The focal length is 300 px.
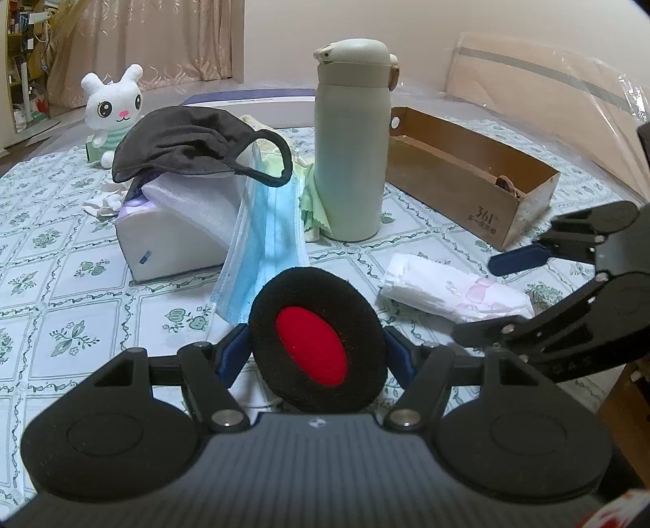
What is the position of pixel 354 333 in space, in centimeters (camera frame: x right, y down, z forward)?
(1.8, 3.6, 14.1)

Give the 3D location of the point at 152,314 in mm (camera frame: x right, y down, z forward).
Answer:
(-121, 42, 197)

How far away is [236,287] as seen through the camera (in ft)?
0.62

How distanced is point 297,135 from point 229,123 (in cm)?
32.2

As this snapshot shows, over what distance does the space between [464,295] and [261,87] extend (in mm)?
1217

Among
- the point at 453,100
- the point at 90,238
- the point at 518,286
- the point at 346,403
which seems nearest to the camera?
the point at 346,403

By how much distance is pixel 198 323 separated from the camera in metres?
0.20

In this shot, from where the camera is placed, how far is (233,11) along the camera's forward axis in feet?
4.04

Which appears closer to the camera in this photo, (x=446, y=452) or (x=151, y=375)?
(x=446, y=452)

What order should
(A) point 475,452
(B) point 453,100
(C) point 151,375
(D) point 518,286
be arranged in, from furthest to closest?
(B) point 453,100 → (D) point 518,286 → (C) point 151,375 → (A) point 475,452

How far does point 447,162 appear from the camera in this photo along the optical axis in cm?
29.5

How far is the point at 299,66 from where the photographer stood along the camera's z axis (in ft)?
4.03

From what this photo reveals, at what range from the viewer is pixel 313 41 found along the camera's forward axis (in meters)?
1.17

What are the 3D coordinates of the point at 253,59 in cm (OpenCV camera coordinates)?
(-28.8, -89.9, 114.8)

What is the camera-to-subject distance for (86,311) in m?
0.19

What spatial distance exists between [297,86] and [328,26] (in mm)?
399

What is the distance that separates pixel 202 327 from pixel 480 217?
283 mm

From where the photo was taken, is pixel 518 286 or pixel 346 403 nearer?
pixel 346 403

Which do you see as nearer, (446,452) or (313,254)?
(446,452)

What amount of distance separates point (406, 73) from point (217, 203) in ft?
5.42

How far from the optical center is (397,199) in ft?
1.15

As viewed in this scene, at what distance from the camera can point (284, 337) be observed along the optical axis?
14.5 cm

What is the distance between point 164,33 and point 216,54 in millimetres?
418
